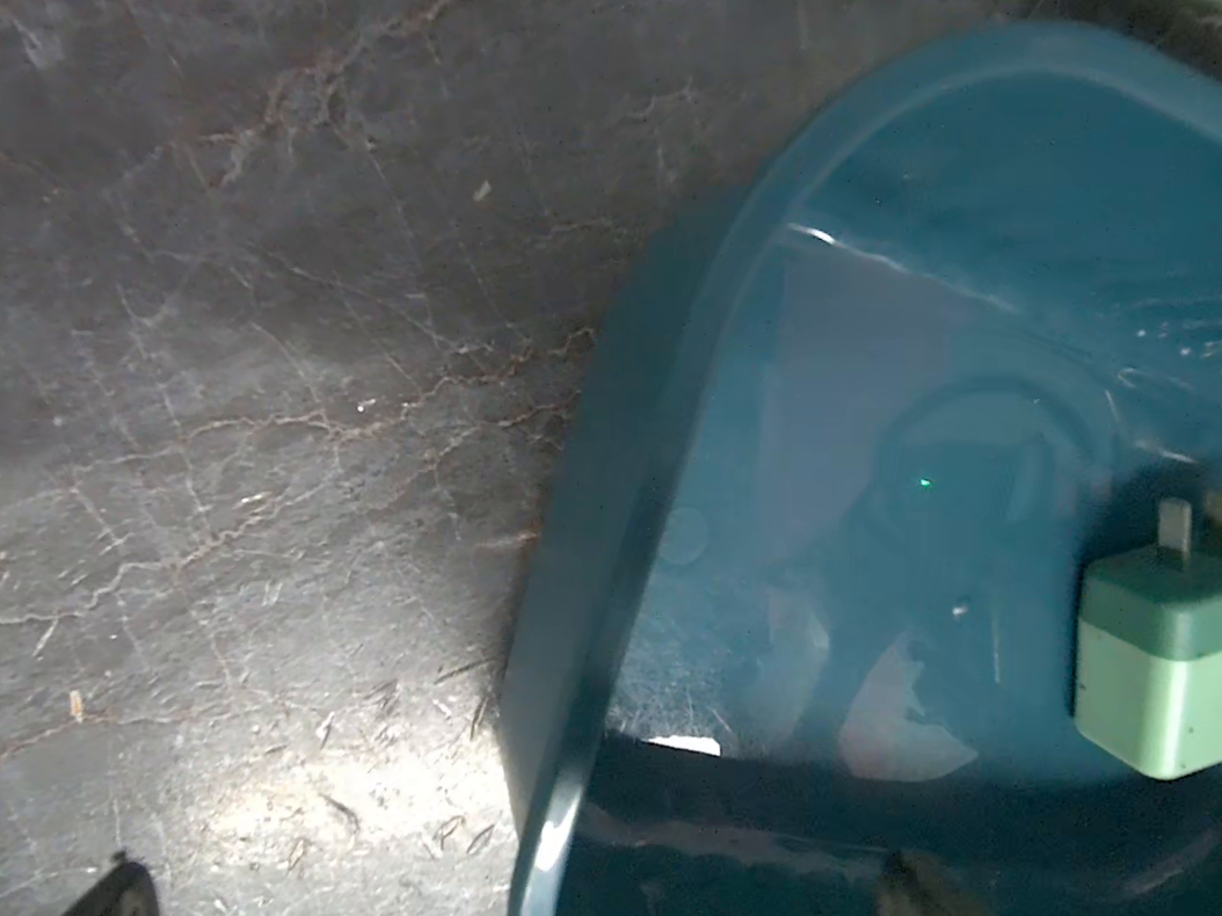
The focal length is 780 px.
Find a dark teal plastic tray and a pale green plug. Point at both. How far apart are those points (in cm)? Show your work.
Dark teal plastic tray: pixel (1057, 295), depth ~ 17.1 cm
Pale green plug: pixel (1188, 613), depth ~ 17.6 cm
Offset in the image plane ~ 7.4 cm
Depth offset = 17.6 - 17.1 = 0.5 cm
Straight-line distance = sqrt(offset in the image plane**2 + depth offset**2) = sqrt(7.4**2 + 0.5**2) = 7.4 cm
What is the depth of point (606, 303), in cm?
15.5
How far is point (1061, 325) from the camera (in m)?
0.177
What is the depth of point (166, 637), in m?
0.150
